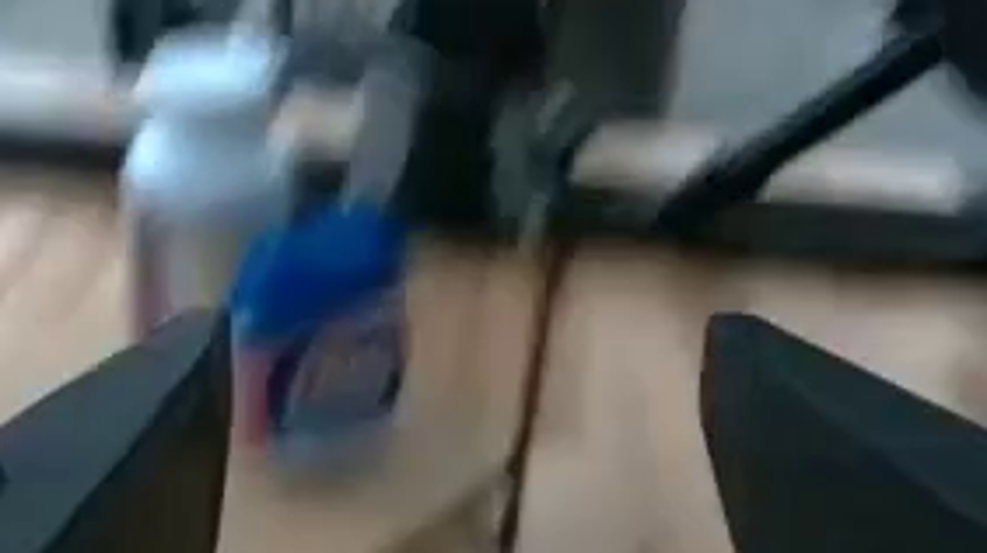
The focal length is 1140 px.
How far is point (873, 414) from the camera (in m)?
0.081
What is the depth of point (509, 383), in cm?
55.7
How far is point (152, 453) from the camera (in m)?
0.079
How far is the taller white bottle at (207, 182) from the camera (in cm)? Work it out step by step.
Physical size ≈ 6.1 cm
Opposite edges: (124, 182), (292, 182)
Size in the image = 292 - 124 = 168 px
Depth = focal length · physical size / size in the image = 1140 · 6.1 / 168 = 41.4 cm
